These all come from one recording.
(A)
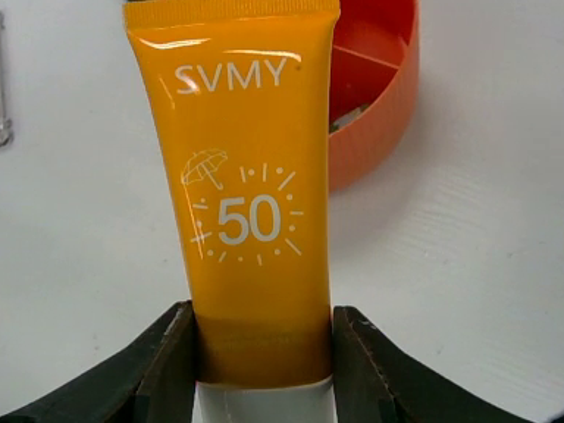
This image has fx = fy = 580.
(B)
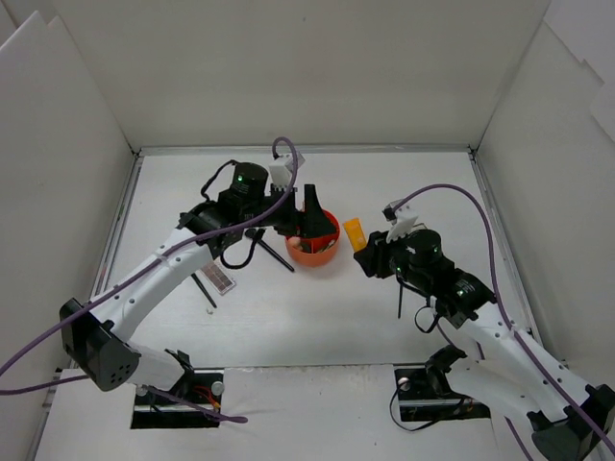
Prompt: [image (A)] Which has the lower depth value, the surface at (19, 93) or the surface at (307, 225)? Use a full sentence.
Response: Between the surface at (19, 93) and the surface at (307, 225), the one more in the foreground is the surface at (307, 225).

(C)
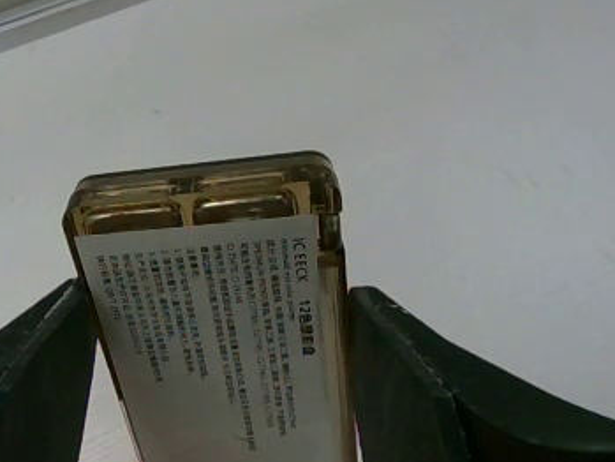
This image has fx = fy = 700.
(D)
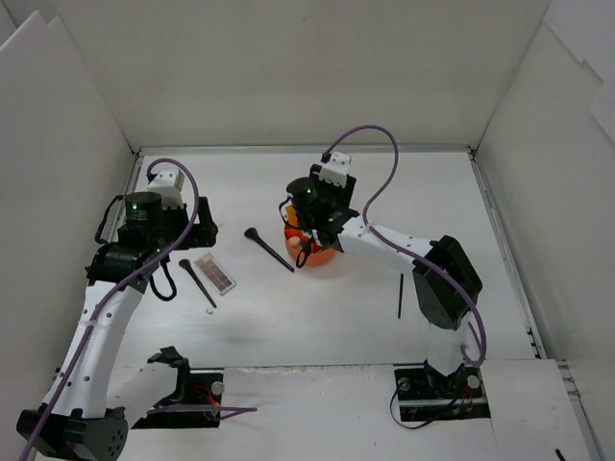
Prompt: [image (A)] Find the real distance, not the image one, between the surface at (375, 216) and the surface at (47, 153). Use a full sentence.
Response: The actual distance between the surface at (375, 216) and the surface at (47, 153) is close to 25.0 centimetres.

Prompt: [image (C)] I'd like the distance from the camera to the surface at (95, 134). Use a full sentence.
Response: From where the picture was taken, the surface at (95, 134) is about 39.8 centimetres away.

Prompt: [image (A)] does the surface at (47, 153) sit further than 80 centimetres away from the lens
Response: no

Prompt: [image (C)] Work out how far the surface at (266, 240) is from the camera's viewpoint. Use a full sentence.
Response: The surface at (266, 240) has a depth from the camera of 12.5 centimetres.

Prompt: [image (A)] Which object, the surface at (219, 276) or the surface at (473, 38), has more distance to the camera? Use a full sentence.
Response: Of the surface at (219, 276) and the surface at (473, 38), the one sitting further away is the surface at (473, 38).

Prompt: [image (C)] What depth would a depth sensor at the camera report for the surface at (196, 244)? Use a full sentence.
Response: By my estimate, the surface at (196, 244) is 12.5 centimetres from the camera.

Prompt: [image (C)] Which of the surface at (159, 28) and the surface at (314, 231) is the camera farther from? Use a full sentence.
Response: Between the surface at (159, 28) and the surface at (314, 231), the object deeper in the scene is the surface at (159, 28).

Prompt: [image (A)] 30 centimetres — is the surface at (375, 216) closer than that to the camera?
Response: no

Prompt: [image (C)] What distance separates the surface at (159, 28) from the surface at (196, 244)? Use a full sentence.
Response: The distance separating the surface at (159, 28) and the surface at (196, 244) is roughly 35.2 centimetres.

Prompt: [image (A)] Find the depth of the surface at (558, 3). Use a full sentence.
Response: The surface at (558, 3) is at a depth of 37.5 centimetres.

